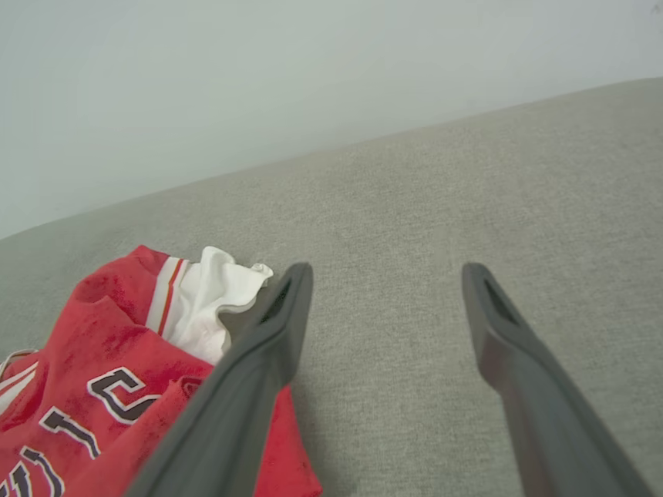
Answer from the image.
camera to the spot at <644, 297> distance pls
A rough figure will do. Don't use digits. nineteen centimetres
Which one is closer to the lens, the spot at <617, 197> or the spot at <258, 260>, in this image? the spot at <617, 197>
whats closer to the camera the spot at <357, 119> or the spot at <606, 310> the spot at <606, 310>
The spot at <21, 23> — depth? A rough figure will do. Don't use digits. fifty-eight centimetres
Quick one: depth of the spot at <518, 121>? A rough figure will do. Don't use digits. thirty-six centimetres
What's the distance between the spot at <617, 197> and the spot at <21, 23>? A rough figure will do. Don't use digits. eighty centimetres
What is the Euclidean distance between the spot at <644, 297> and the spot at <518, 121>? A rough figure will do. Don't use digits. twenty-four centimetres
